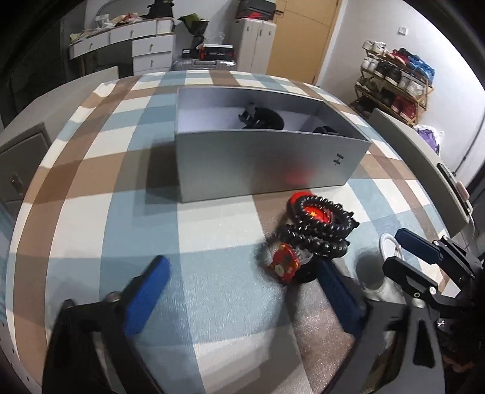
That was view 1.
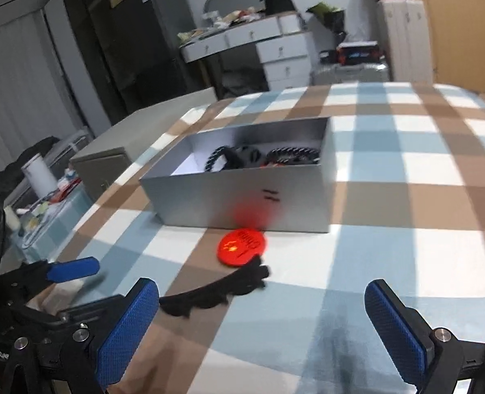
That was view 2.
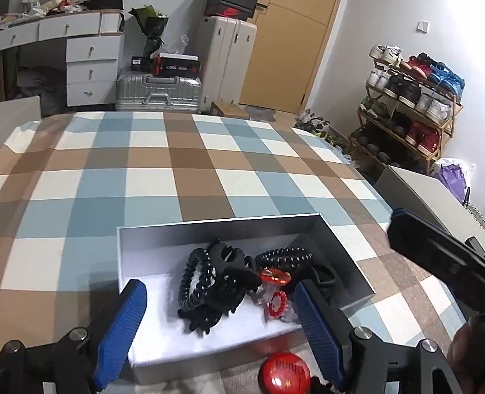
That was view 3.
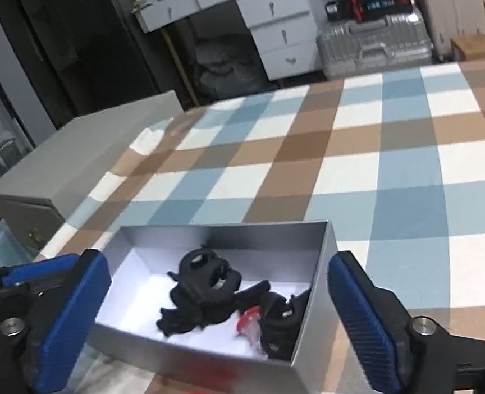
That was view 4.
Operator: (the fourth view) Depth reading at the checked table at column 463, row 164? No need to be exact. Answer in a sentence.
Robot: From the lens, the checked table at column 463, row 164 is about 276 mm away.
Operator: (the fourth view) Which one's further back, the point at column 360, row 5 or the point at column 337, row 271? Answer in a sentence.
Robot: Ranking the point at column 360, row 5 and the point at column 337, row 271 by depth, the farther comes out as the point at column 360, row 5.
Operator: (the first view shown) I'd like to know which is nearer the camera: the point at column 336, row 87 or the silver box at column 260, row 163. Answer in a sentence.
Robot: Of the silver box at column 260, row 163 and the point at column 336, row 87, the one nearer the lens is the silver box at column 260, row 163.
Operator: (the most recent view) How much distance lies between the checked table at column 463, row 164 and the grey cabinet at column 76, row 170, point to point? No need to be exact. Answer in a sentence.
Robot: The grey cabinet at column 76, row 170 lies at a distance from the checked table at column 463, row 164 of about 531 mm.
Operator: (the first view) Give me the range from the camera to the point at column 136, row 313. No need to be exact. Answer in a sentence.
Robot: The camera is separated from the point at column 136, row 313 by 62 mm.
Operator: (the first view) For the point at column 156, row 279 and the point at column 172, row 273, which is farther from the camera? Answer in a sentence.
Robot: Ranking the point at column 156, row 279 and the point at column 172, row 273 by depth, the farther comes out as the point at column 172, row 273.
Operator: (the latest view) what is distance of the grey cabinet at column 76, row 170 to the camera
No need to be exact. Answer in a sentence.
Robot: Along the camera's viewing axis, the grey cabinet at column 76, row 170 is 512 mm out.
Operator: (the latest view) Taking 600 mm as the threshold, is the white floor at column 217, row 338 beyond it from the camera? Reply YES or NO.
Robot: NO.
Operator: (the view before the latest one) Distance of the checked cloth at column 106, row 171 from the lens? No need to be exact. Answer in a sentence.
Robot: The checked cloth at column 106, row 171 lies at roughly 300 mm from the camera.
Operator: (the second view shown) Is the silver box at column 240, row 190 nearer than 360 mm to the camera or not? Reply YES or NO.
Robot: YES.
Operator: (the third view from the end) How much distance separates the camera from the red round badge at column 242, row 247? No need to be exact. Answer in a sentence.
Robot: The red round badge at column 242, row 247 lies at roughly 203 mm from the camera.
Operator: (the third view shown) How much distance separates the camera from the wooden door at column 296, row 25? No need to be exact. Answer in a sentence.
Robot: The wooden door at column 296, row 25 appears at a camera distance of 1830 mm.
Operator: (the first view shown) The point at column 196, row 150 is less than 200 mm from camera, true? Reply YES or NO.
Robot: YES.
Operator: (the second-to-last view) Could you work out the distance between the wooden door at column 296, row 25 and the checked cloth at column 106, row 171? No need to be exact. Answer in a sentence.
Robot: The wooden door at column 296, row 25 and the checked cloth at column 106, row 171 are 2259 mm apart.
